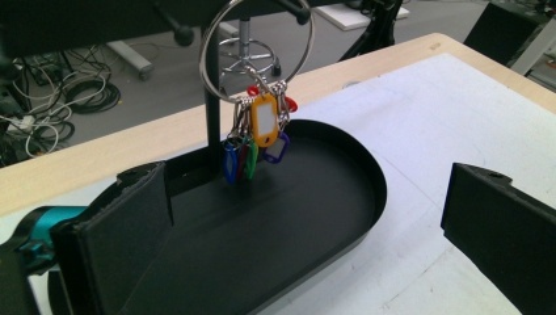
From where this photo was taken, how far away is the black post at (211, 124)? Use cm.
25.0 centimeters.

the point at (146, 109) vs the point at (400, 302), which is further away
The point at (146, 109).

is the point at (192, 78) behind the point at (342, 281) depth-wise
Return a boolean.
True

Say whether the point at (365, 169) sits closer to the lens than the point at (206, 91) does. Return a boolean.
False

